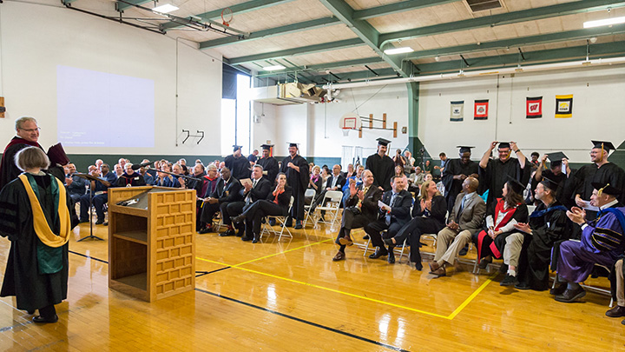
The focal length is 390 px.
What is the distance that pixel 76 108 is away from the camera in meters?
10.4

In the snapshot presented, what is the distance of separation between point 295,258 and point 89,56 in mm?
9090

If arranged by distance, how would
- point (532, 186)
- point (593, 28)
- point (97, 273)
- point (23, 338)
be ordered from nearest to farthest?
point (23, 338) < point (97, 273) < point (532, 186) < point (593, 28)

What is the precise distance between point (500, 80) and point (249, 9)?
8.20 m

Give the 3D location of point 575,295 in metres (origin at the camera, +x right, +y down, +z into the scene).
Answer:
(2.59, 1.18, 3.82)

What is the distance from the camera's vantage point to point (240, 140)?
15.8 metres

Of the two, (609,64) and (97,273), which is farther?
(609,64)

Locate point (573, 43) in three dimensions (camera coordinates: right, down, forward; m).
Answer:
(7.29, -3.71, 10.84)

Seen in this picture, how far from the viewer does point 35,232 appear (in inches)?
117

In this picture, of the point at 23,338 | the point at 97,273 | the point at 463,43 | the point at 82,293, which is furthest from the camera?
the point at 463,43

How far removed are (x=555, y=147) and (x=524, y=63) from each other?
2724 mm

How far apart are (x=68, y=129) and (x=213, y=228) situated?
578 centimetres

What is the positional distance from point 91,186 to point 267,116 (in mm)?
11107

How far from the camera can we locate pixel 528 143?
12.1 meters

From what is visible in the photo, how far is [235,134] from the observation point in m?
15.6

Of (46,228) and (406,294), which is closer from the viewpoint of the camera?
(46,228)

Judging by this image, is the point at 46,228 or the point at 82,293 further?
the point at 82,293

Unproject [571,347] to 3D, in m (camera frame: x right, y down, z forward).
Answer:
(1.90, 1.25, 2.84)

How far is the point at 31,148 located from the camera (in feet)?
9.73

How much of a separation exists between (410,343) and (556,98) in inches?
457

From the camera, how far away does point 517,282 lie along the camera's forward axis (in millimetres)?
4312

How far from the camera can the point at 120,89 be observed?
37.2 feet

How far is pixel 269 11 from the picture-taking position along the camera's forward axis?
34.1 feet
